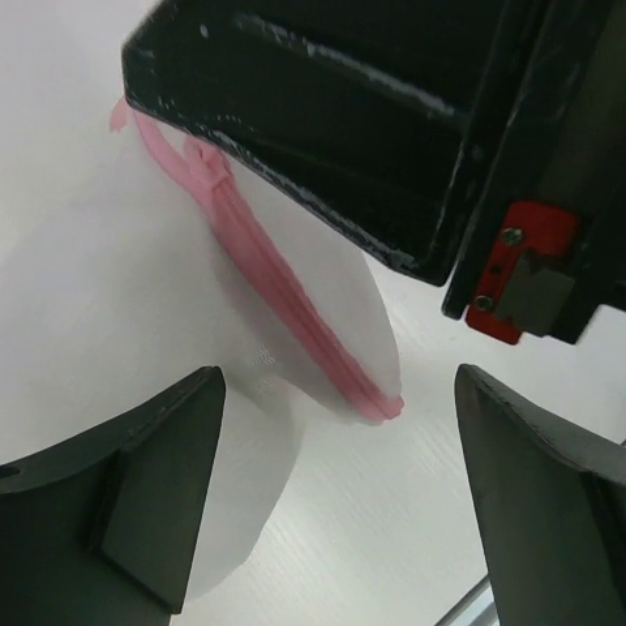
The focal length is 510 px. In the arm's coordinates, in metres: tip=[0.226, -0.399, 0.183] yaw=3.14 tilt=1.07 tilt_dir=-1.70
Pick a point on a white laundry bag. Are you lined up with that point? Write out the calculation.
White laundry bag: pixel (80, 277)
Spot straight below the gripper: (337, 379)
Offset right in the picture ≈ -0.117 m
Offset up in the picture ≈ 0.067 m
Picture right, in the arm's axes = (cos(yaw), sin(yaw)) = (cos(3.14), sin(3.14)) = (-1.000, 0.002)
Picture up, in the arm's axes = (-sin(yaw), cos(yaw)) = (-0.002, -1.000)
Move = offset right * picture right + offset up * picture up = -0.117 * (-1.000, 0.002) + 0.067 * (-0.002, -1.000) = (0.117, -0.067) m
Target = tip + move = (0.226, -0.399) + (0.117, -0.067) = (0.343, -0.466) m
Distance to move = sqrt(0.117^2 + (-0.067)^2) = 0.135 m
Lined up (within 0.02 m)? 0.135 >= 0.02, so no
